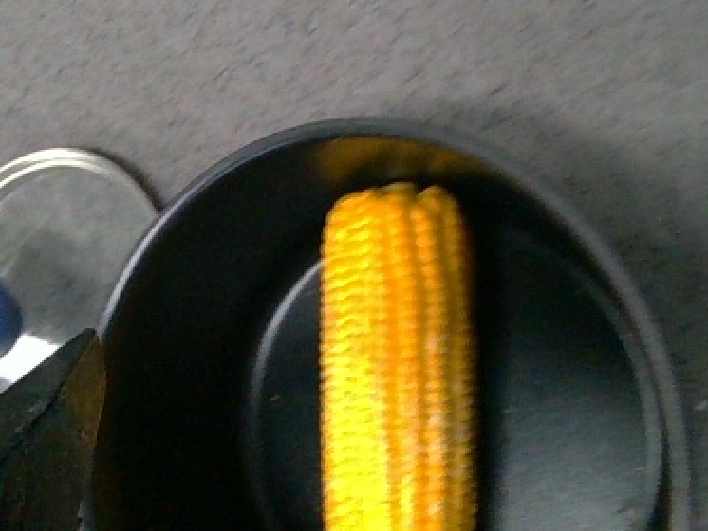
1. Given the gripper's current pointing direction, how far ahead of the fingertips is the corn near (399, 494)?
2.8 inches
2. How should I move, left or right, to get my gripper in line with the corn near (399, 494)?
right
